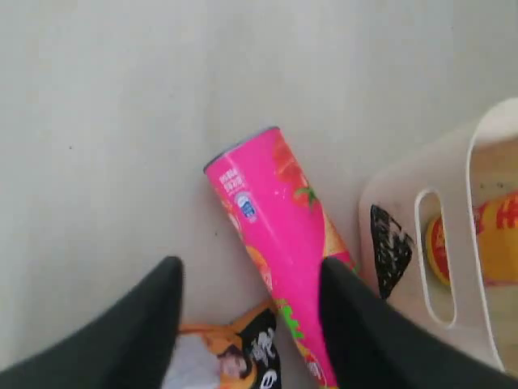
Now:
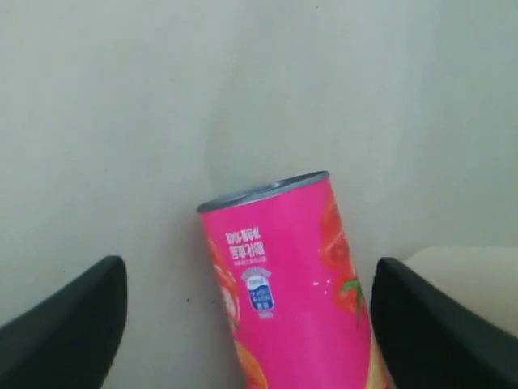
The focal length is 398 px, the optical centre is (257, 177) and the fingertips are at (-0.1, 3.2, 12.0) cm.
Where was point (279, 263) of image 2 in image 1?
[252, 185]
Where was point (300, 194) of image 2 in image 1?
[256, 141]
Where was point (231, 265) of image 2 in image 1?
[227, 196]
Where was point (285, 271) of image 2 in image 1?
[256, 189]
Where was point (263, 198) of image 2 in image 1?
[234, 148]
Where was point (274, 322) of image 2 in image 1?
[258, 222]
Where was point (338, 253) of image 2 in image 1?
[289, 172]
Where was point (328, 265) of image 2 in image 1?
[282, 180]
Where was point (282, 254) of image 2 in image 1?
[252, 179]
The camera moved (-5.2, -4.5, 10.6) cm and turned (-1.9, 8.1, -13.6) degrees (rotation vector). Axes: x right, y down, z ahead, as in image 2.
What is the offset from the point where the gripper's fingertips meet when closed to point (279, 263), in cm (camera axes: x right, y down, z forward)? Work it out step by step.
Same point in image 1: (252, 185)
Lens distortion: small
Corrected for the turn = (252, 185) rotated by (1.9, -8.1, 13.6) degrees = (196, 164)
Shift in y = 164 - 263 = -99 px
Pixels from centre = 164 - 177 = -13 px
Depth = (focal length · move down - pixels from centre · move ahead) / shift = (398 · (-4.5) - (-13) · 10.6) / (-99) = (-1791 - (-137.8)) / (-99) = -1653.2 / (-99) = 16.7 cm
Right of the camera = (x - centre x) · depth / focal length = (279 - 257) · 16.7 / 398 = 0.9 cm
Down from the camera = (y - centre y) · depth / focal length = (263 - 177) · 16.7 / 398 = 3.6 cm
Offset = (right, down, depth) - fingertips = (0.9, 3.6, 16.7) - (-0.1, 3.2, 12.0) = (1.0, 0.4, 4.7) cm
Between the fingers? no
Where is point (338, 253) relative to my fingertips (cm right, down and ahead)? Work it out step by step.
Same point in image 1: (289, 172)
Lens distortion: small
Corrected for the turn = (289, 172) rotated by (1.9, -8.1, 13.6) degrees = (235, 160)
Shift in x = 235 - 338 = -103 px
Pixels from centre = 235 - 257 = -22 px
Depth = (focal length · move right - pixels from centre · move ahead) / shift = (398 · (-5.2) - (-22) · 10.6) / (-103) = (-2069.6 - (-233.2)) / (-103) = -1836.4 / (-103) = 17.8 cm
Right of the camera = (x - centre x) · depth / focal length = (338 - 257) · 17.8 / 398 = 3.6 cm
Down from the camera = (y - centre y) · depth / focal length = (253 - 177) · 17.8 / 398 = 3.4 cm
Offset = (right, down, depth) - fingertips = (3.6, 3.4, 17.8) - (-0.1, 3.2, 12.0) = (3.7, 0.2, 5.8) cm
Between the fingers? no
